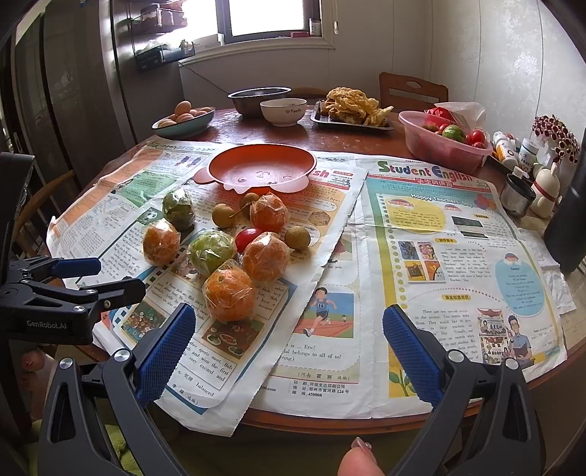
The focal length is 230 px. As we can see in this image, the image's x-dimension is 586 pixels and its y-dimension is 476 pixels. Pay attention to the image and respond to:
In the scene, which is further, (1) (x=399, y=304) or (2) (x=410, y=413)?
(1) (x=399, y=304)

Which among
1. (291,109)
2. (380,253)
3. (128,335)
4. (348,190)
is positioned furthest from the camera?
(291,109)

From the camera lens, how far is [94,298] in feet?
0.316

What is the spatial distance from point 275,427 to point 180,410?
6.8 centimetres

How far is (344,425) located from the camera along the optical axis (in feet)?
0.379

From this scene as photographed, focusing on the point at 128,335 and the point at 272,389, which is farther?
the point at 128,335

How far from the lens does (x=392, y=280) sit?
199 millimetres

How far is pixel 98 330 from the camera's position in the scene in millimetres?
155

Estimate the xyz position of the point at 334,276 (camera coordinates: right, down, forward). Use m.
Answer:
(0.038, 0.035, 0.206)

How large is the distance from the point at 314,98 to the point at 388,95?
1.420ft

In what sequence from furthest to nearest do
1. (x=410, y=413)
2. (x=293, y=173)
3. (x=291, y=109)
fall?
(x=291, y=109) → (x=293, y=173) → (x=410, y=413)

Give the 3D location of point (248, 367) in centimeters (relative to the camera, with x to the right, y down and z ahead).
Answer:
(-3.2, 9.2, 14.5)

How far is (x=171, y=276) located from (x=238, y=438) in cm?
16.1

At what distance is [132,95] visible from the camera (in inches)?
27.03

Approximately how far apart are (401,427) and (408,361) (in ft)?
0.297

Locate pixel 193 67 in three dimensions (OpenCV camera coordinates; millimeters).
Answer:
(-590, -1031, 1024)

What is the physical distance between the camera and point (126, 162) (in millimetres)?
457

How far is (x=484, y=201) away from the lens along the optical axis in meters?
0.290

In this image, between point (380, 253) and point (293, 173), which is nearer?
point (380, 253)

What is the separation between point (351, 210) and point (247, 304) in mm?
171

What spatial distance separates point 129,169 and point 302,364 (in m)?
0.530

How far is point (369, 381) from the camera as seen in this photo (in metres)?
0.137

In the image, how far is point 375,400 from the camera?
12.5cm
